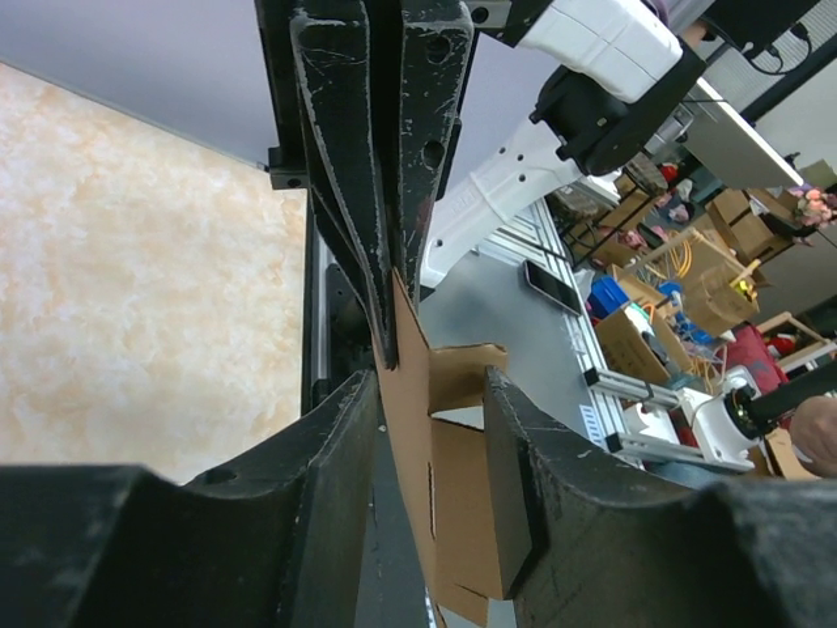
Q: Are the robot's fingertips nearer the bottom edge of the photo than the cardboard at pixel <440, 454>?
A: no
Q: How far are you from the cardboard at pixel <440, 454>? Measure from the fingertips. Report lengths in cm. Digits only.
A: 2.2
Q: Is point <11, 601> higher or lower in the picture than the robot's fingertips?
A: lower
